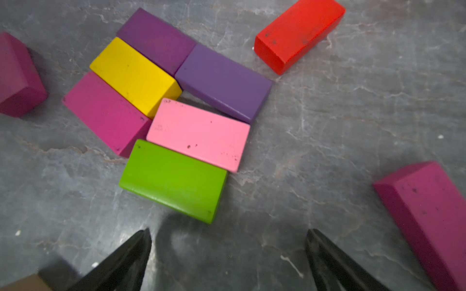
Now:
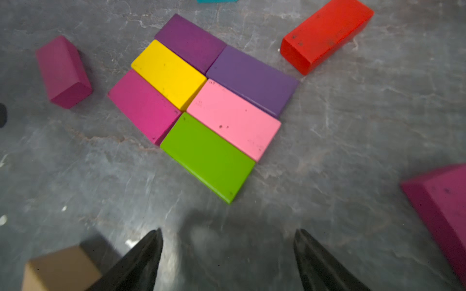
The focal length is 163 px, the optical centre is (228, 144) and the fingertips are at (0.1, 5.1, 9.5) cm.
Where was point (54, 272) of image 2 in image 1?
out of view
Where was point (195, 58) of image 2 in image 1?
[162, 58]
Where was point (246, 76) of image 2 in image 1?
[219, 79]
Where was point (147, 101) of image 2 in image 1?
[109, 107]
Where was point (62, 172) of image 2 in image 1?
[14, 191]
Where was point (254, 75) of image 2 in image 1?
[228, 77]
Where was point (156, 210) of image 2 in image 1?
[125, 228]
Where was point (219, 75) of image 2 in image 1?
[189, 77]
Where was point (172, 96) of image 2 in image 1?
[138, 101]
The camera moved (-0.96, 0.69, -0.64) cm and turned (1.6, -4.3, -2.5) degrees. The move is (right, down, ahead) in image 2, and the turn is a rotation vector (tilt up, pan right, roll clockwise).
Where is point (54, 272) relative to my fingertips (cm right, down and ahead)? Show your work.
Match in image 1: out of view, so can't triangulate
Estimated depth ≈ 9.3 cm
Right of the camera ≈ -9.9 cm
Down from the camera ≈ 6.8 cm
Offset = (right, down, depth) − fingertips = (-9.9, 6.8, 9.3) − (0.1, 5.1, 9.5) = (-10.0, 1.7, -0.2) cm
Between the fingers? no
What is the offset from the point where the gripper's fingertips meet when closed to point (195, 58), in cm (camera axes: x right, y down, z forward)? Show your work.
Match in image 1: (162, 58)
Lens distortion: small
With the camera's turn undone = (162, 58) rotated by (-1.6, 4.3, 2.5) degrees = (180, 63)
Disparity in x = 180 − 195 = -15 px
Pixels from centre = 180 − 228 = -48 px
Depth = (focal length × move right − pixels from centre × move ahead) ÷ disparity = (163 × (-0.96) − (-48) × (-0.64)) ÷ (-15) = (-156.48 − 30.72) ÷ (-15) = -187.2 ÷ (-15) = 12.5 cm
Right of the camera ≈ -2.5 cm
Down from the camera ≈ -6.2 cm
Offset = (right, down, depth) − fingertips = (-2.5, -6.2, 12.5) − (0.1, 5.1, 9.5) = (-2.6, -11.3, 3.0) cm
Between the fingers? no
